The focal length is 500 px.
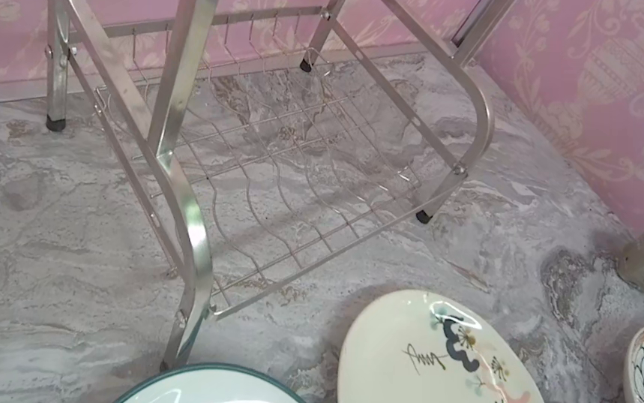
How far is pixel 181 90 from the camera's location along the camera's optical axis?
24.4 cm

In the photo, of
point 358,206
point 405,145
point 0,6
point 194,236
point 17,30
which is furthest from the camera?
point 405,145

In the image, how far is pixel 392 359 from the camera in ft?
1.477

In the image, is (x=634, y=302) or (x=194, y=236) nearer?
(x=194, y=236)

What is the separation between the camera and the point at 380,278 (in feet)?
1.643

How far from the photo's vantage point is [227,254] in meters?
0.442

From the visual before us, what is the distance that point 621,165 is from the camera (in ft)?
2.539

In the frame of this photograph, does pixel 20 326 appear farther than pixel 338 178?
No

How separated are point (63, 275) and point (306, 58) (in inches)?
14.58

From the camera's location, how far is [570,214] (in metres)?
0.690

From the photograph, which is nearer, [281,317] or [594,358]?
[281,317]

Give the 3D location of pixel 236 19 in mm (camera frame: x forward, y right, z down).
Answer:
(526, -94, -185)

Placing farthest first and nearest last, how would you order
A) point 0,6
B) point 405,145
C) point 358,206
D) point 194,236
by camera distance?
point 405,145 → point 358,206 → point 0,6 → point 194,236

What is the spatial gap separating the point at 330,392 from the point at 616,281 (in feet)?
1.385

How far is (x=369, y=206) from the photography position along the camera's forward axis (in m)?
0.546

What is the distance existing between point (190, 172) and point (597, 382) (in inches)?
17.57

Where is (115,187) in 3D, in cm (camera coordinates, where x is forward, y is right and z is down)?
(42.9, -18.0, -1.3)

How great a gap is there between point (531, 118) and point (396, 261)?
0.474 meters

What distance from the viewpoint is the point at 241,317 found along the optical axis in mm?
417

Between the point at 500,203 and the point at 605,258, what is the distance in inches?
5.92

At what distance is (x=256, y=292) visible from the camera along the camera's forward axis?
0.435m

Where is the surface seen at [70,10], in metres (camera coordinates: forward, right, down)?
(0.317, -0.169, -0.120)

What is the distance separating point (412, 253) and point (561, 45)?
468mm
